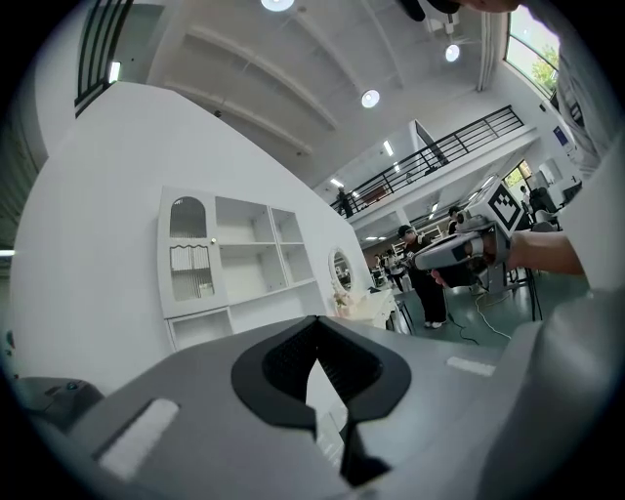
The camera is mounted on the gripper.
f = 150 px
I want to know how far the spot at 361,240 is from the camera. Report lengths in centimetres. Roughly 556.2 centimetres.
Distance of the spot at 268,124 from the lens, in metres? Roughly 3.419 metres.
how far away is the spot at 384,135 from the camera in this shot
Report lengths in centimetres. Roughly 390.7 centimetres.
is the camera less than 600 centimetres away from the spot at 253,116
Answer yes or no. Yes.
